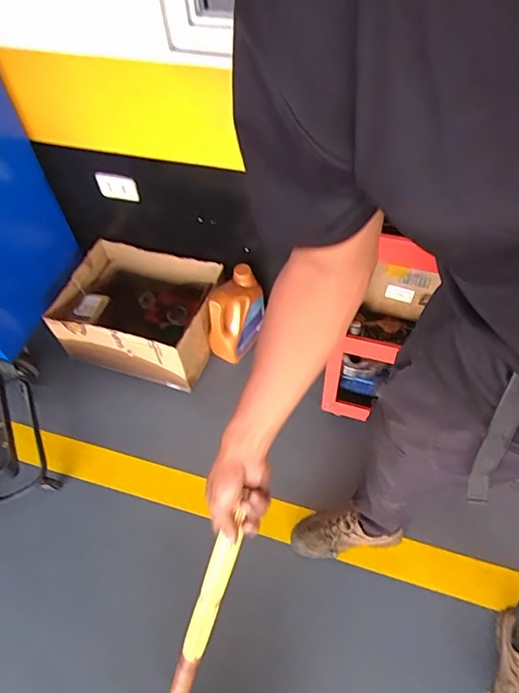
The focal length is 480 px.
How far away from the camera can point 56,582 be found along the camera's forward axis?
1.51 meters

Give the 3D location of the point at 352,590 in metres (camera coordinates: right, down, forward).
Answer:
(0.249, 0.654, 1.296)

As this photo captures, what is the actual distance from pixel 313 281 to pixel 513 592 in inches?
45.32

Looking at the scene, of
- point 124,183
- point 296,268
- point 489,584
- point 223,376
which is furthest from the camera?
point 223,376

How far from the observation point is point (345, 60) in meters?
0.25

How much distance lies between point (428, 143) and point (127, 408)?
1.44 m

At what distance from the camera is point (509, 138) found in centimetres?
23.7

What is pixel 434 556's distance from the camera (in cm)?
127.2

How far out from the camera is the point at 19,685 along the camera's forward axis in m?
1.36

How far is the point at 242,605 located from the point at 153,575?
0.58m

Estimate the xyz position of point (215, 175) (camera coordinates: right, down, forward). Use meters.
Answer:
(-0.130, -0.505, 1.429)

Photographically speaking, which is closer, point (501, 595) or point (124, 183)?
point (501, 595)

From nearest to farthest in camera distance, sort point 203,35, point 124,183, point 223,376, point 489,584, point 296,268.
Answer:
point 296,268 < point 203,35 < point 489,584 < point 124,183 < point 223,376

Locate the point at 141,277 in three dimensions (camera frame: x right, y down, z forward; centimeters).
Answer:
(-44.9, -26.1, 184.1)

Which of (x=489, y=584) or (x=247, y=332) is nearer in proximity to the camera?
(x=489, y=584)

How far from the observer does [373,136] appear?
27.1cm

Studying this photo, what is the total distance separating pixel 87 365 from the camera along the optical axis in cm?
165.0

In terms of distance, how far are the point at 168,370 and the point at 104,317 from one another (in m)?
0.36

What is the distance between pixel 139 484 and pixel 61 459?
0.797 feet

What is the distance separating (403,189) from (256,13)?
12.6cm

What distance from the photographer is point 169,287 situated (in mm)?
1845

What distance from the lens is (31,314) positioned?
5.259 ft

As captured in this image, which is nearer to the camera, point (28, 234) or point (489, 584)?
point (489, 584)
